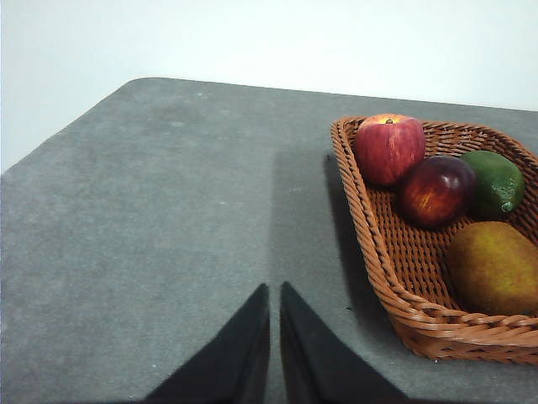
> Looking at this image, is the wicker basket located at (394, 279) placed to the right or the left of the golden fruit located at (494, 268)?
Left
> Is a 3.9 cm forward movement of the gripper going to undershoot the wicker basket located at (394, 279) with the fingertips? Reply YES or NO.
YES
